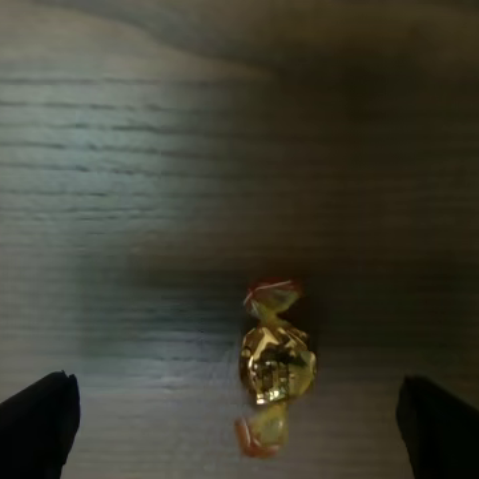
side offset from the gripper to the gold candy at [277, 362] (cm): right 0.9
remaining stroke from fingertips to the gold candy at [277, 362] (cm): 1.7
